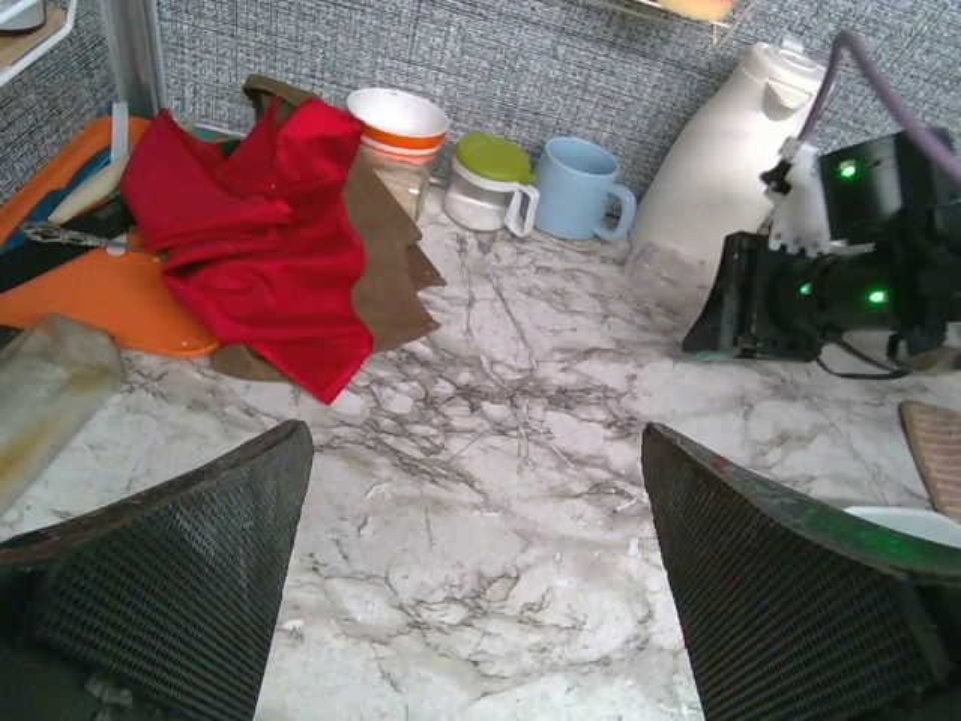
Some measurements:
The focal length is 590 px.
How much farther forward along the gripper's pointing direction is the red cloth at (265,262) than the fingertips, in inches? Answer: about 11.3in
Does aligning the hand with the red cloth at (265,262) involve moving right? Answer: no
